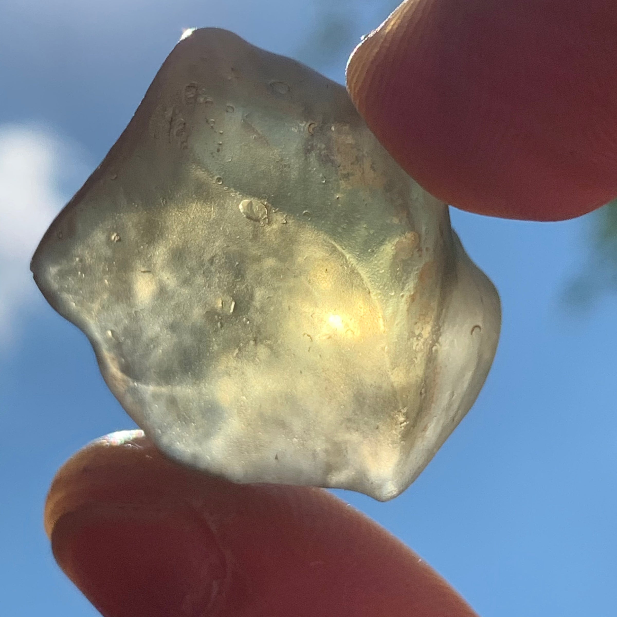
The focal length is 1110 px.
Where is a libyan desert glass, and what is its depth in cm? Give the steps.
Location: (269, 281)
Endpoints: (132, 121), (424, 462)
Size in the image = √((424 - 132)² + (462 - 121)²) = 449 px
Physical size ≈ 3.4 cm
Depth = focal length · physical size / size in the image = 1110 · 3.4 / 449 = 8.4 cm
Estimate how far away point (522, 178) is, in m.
0.069
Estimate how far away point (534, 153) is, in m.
0.067
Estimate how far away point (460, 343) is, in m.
0.088
